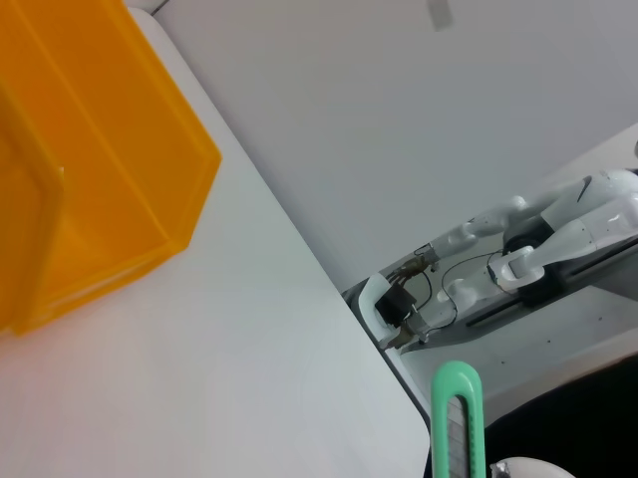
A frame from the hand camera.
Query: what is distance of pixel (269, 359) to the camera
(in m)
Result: Around 0.534 metres.
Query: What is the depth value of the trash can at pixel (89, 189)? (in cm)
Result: Around 40.4 centimetres.
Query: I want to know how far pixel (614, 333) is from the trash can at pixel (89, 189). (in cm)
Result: Around 185.6 centimetres.
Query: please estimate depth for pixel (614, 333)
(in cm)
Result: Around 188.4 centimetres.
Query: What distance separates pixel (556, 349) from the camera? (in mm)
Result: Around 1926 millimetres.
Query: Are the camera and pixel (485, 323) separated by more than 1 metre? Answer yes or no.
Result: Yes.
